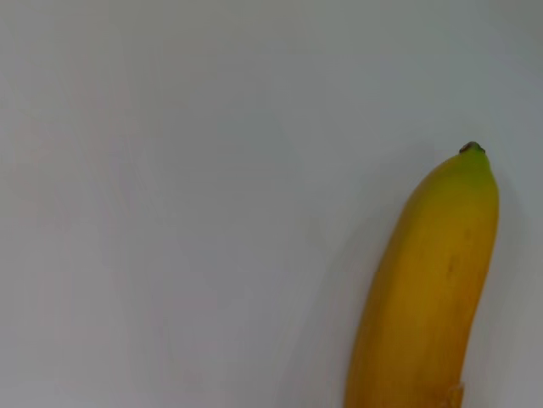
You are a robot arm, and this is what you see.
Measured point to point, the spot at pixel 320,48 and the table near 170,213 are 121mm apart.
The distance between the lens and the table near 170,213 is 258mm.
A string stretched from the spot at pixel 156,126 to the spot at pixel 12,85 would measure 74mm.
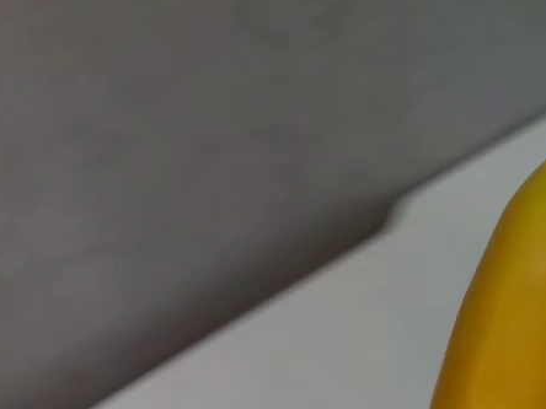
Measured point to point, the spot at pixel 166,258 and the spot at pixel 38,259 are 97mm apart.
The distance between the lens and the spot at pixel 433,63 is 620mm.
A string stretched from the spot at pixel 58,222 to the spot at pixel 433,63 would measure 329mm.
